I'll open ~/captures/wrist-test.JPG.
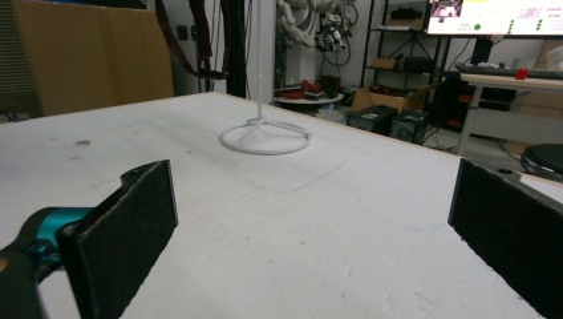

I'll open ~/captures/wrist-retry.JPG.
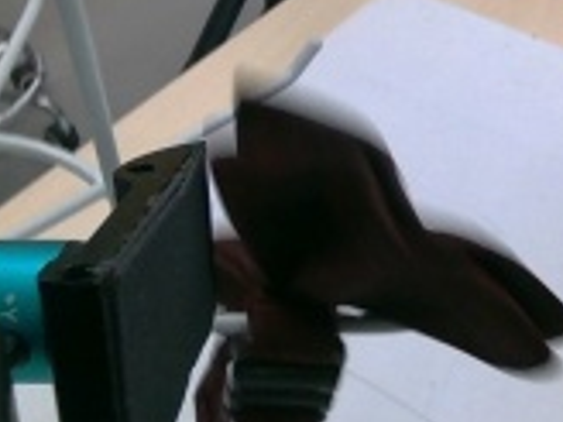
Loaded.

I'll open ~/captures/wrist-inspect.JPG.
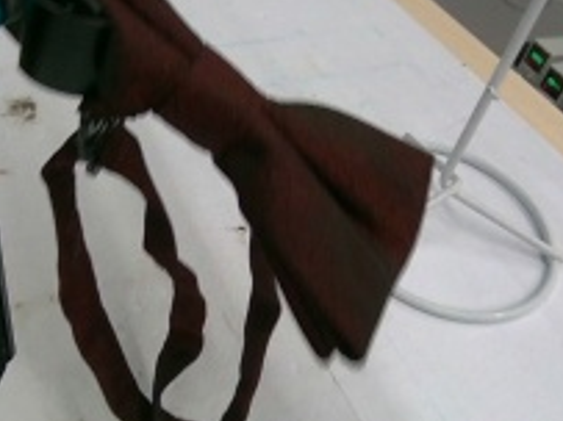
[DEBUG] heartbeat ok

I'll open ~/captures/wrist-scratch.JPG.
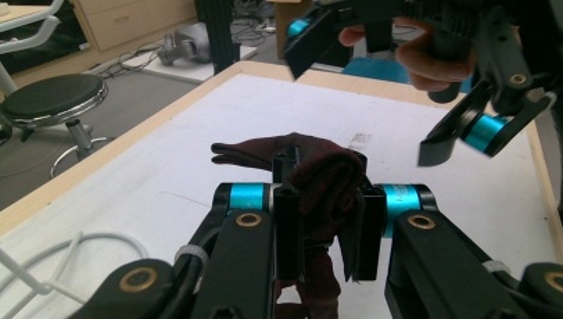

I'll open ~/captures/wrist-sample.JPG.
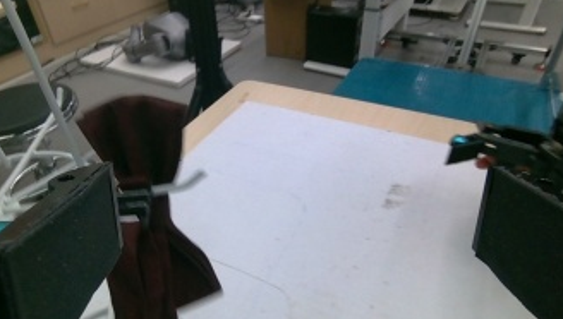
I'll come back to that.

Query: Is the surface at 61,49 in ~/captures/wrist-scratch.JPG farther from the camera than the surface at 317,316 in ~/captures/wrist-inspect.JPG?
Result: yes
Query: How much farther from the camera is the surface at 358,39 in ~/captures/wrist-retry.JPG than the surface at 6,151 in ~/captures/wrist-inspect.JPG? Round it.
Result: 0.2 m
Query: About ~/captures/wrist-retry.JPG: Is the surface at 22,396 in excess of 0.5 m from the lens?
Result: no
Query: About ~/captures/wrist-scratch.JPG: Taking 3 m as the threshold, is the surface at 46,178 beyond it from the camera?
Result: no
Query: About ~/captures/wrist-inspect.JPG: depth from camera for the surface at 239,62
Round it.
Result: 0.4 m
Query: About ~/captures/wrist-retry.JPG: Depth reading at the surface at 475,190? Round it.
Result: 0.4 m
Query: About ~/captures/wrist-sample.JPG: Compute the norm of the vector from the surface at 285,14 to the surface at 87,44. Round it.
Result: 1.5 m
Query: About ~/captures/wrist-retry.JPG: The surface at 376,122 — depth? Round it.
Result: 0.5 m
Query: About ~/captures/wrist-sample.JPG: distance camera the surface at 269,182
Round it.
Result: 0.5 m
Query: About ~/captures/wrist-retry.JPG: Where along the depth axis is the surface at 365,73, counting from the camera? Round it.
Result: 0.5 m
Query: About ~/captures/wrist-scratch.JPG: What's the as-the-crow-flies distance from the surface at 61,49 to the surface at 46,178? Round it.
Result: 1.3 m
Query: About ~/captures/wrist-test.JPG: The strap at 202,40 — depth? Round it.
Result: 0.3 m
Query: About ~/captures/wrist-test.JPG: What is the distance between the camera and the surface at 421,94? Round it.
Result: 2.5 m
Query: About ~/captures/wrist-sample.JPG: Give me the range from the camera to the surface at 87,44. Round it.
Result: 2.7 m
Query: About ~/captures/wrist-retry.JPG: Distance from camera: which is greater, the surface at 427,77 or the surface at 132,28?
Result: the surface at 132,28
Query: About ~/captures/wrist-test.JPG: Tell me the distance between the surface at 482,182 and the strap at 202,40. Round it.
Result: 0.3 m
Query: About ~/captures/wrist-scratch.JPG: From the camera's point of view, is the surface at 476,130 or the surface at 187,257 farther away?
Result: the surface at 476,130
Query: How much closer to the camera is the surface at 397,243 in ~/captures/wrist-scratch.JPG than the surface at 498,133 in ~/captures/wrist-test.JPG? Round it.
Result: 1.5 m
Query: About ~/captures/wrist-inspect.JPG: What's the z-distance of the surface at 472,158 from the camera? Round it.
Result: 0.4 m
